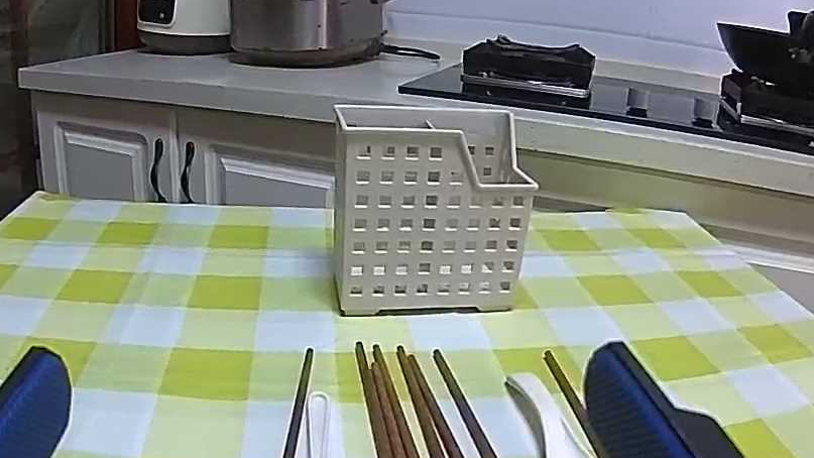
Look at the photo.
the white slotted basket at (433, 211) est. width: 0.151 meters
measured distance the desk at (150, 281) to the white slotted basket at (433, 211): 0.245 meters
